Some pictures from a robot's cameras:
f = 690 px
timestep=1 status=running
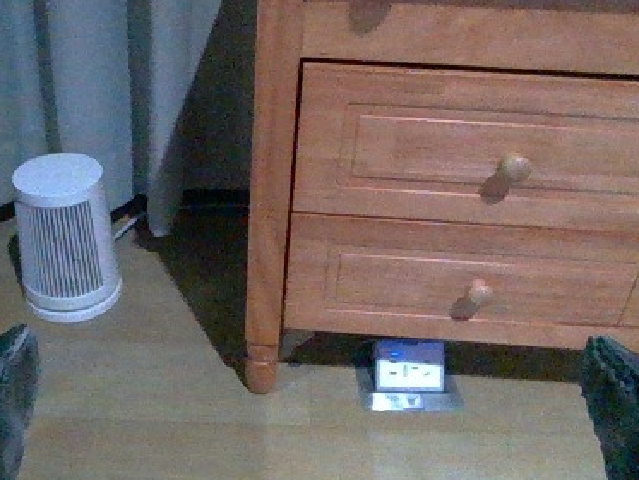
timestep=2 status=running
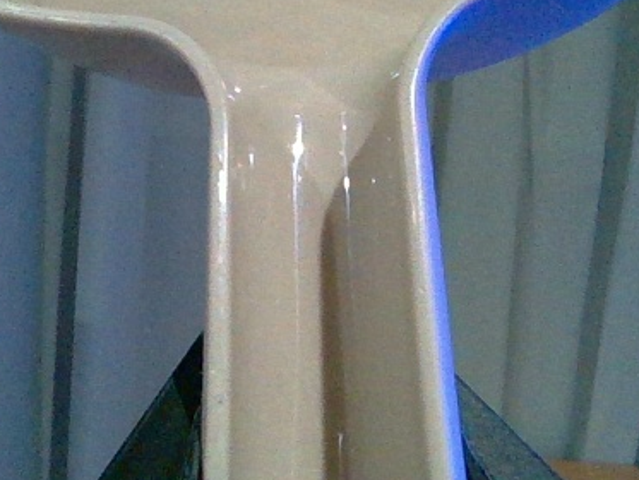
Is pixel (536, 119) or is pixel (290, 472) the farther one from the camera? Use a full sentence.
For pixel (536, 119) versus pixel (290, 472), the deeper object is pixel (536, 119).
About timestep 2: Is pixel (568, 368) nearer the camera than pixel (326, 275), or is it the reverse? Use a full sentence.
In the comparison between pixel (568, 368) and pixel (326, 275), the closer to the camera is pixel (326, 275).
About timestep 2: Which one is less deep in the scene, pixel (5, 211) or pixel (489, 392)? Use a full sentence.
Checking pixel (5, 211) against pixel (489, 392), the one with less depth is pixel (5, 211).
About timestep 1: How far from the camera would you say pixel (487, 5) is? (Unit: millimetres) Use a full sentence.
Pixel (487, 5) appears at a camera distance of 557 mm.
